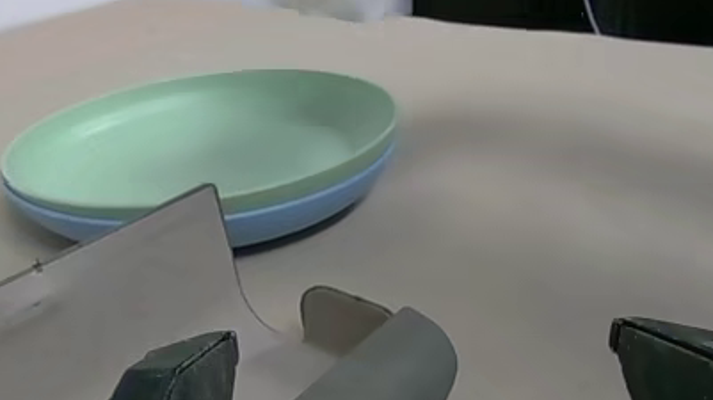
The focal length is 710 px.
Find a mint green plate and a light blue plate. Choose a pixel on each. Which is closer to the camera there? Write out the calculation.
Mint green plate: at (274, 136), depth: about 41.6 cm
Light blue plate: at (274, 223), depth: about 29.5 cm
Compare the depths: 29.5 < 41.6
Closer: light blue plate
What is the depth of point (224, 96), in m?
0.456
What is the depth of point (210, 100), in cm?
45.3
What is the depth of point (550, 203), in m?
0.333
